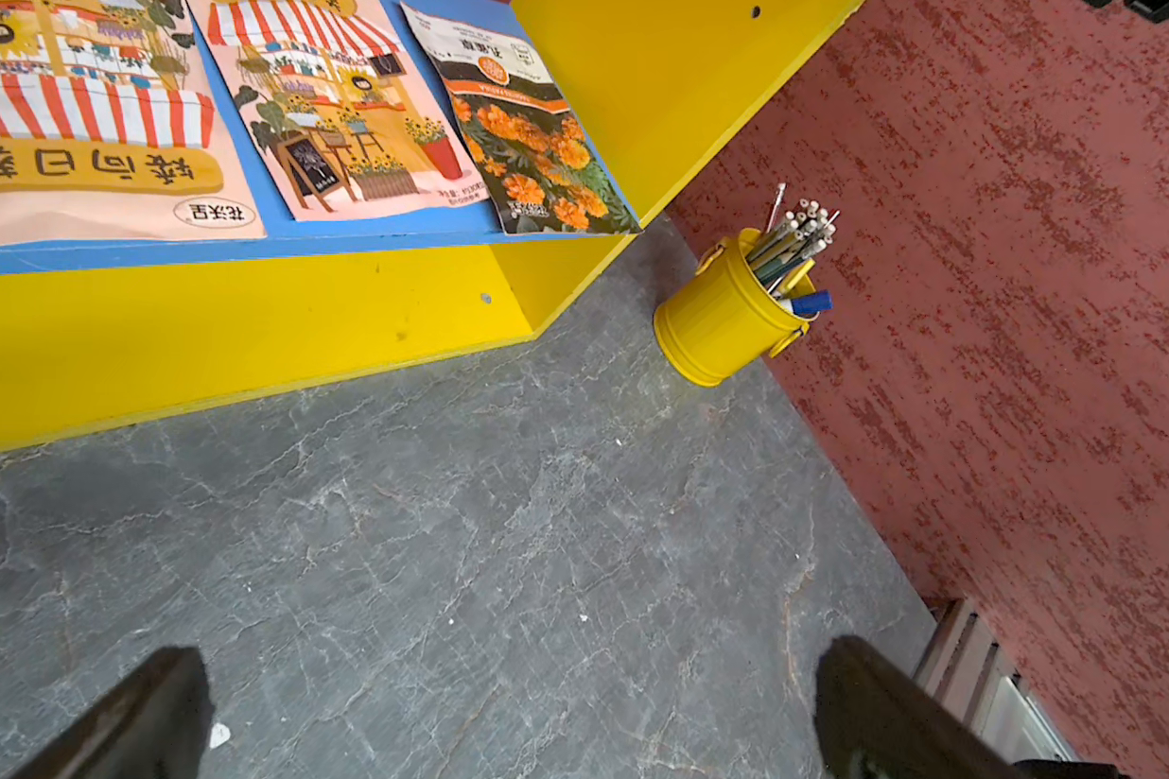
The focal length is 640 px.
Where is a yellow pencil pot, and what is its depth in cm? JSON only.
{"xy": [721, 321], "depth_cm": 56.3}
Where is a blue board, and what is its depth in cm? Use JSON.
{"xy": [78, 254], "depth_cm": 21.7}
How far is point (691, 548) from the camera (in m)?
0.494
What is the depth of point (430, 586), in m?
0.368
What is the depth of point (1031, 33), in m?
0.550
